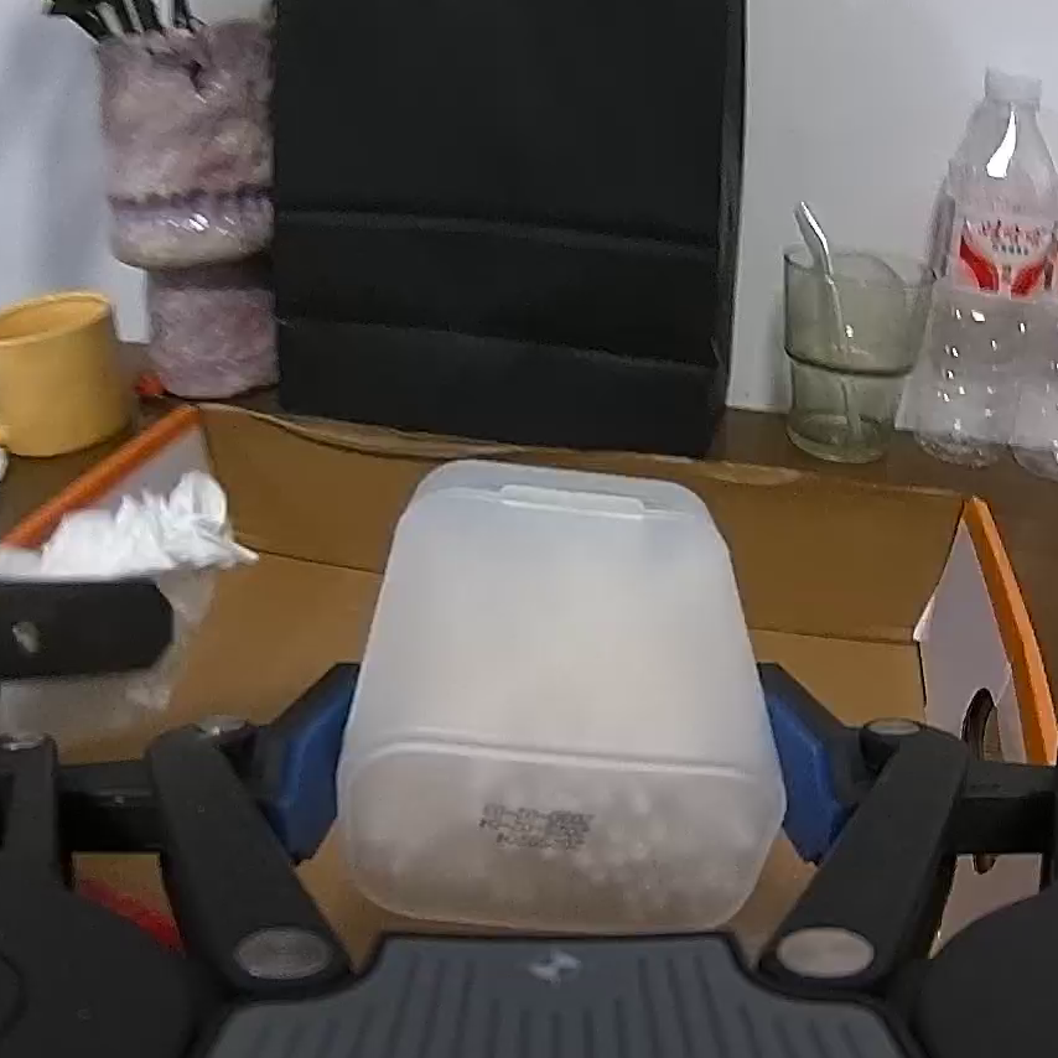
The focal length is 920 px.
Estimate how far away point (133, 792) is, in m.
0.083
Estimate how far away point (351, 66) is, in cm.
45.0
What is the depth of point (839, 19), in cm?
46.9
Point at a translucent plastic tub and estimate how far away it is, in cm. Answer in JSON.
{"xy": [559, 753], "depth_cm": 10.4}
